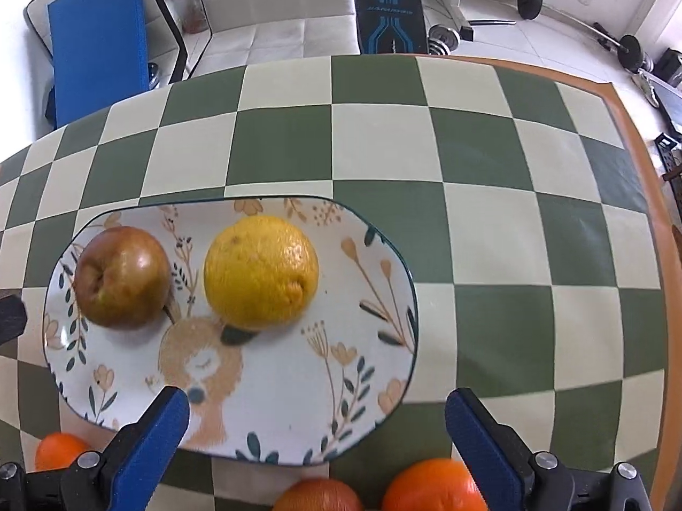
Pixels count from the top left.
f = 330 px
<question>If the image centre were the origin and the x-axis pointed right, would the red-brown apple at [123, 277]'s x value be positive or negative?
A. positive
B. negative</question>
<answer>B</answer>
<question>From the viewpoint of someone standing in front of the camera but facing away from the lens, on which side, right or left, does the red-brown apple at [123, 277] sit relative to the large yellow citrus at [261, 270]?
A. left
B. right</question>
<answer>A</answer>
